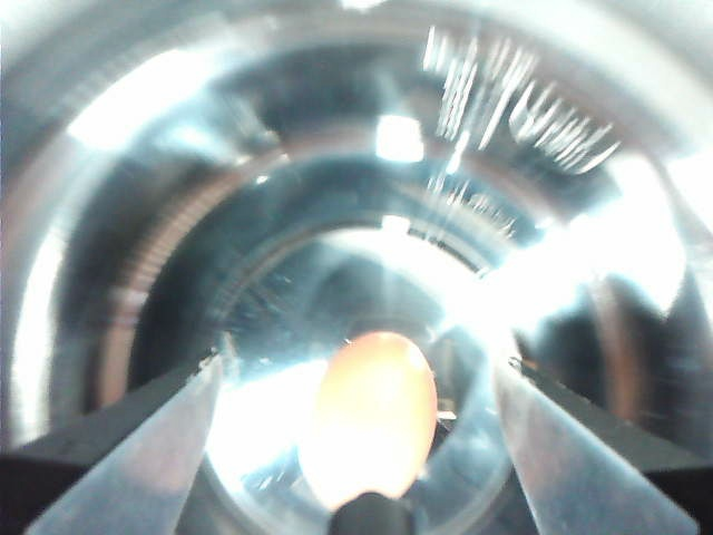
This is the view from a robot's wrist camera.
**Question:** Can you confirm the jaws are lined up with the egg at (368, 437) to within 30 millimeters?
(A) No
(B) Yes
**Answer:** (A) No

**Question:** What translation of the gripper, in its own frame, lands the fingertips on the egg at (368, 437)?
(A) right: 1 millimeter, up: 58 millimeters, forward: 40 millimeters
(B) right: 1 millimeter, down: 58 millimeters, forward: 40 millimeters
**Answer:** (B) right: 1 millimeter, down: 58 millimeters, forward: 40 millimeters

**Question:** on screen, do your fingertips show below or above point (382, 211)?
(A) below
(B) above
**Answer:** (A) below

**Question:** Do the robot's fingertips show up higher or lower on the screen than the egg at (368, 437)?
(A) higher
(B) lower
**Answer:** (A) higher

